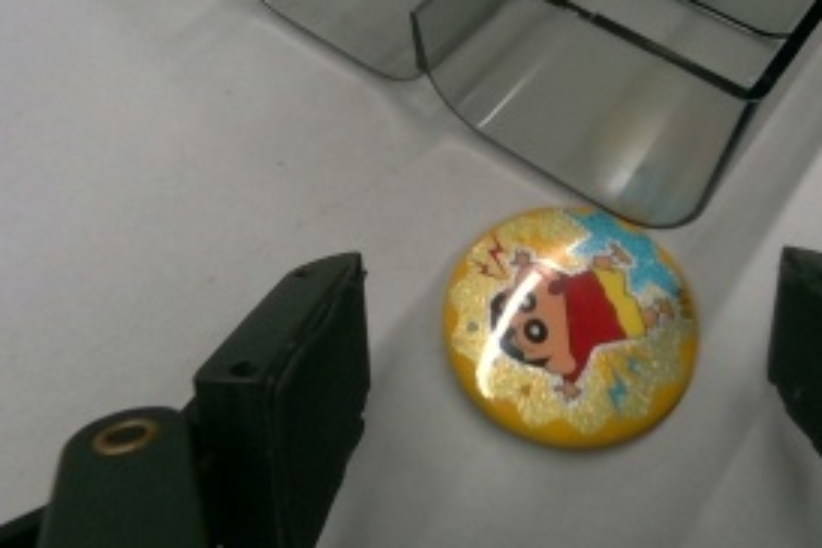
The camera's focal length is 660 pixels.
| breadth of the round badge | 4.2 centimeters |
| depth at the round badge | 11.1 centimeters |
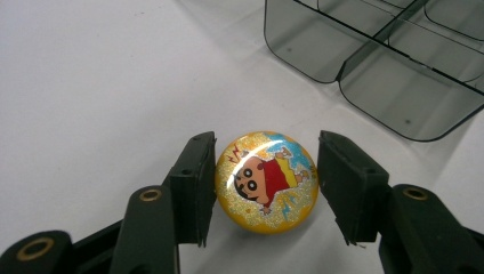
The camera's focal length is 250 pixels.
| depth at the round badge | 8.9 centimeters |
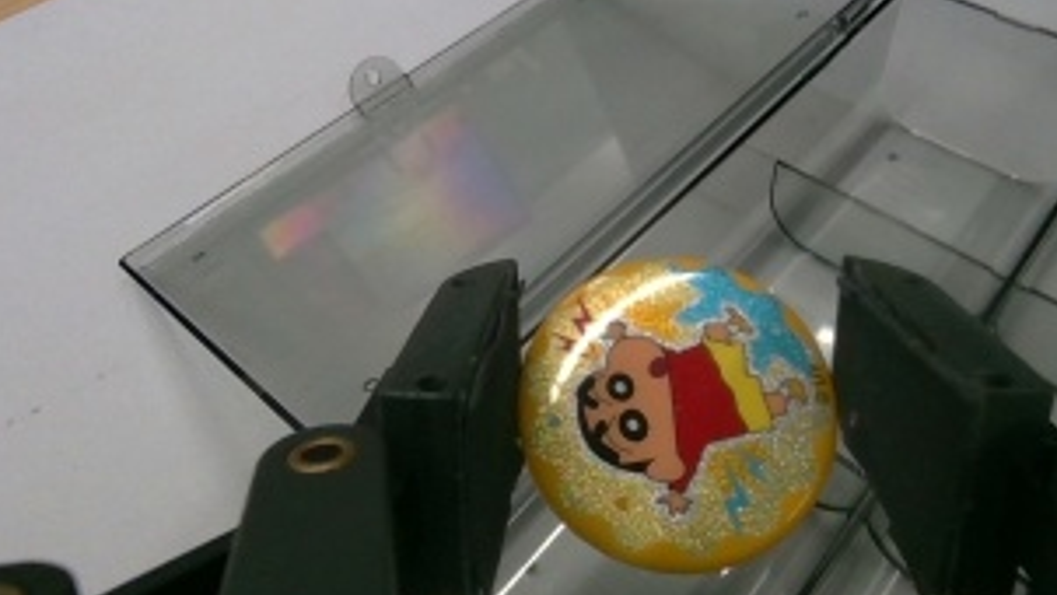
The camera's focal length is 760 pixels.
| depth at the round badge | 9.0 centimeters |
